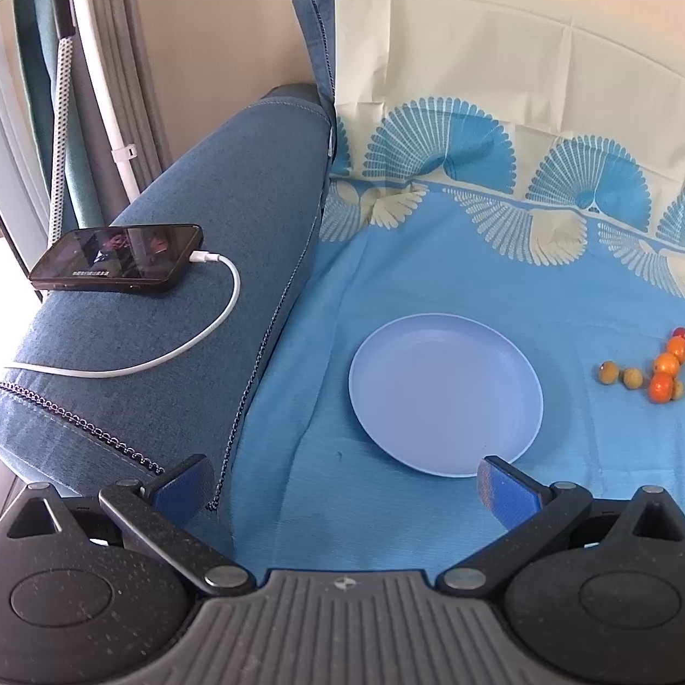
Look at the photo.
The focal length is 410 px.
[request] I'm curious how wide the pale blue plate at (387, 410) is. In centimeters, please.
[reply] 19.5 cm, roughly.
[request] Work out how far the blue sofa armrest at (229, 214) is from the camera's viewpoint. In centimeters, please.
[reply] 36.0 cm from the camera.
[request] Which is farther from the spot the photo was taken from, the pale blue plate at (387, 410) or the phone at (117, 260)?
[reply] Farther: the pale blue plate
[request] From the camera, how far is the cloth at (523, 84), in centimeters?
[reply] That's 49.9 cm.
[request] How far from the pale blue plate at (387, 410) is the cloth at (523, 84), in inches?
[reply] Straight line: 22.3 in.
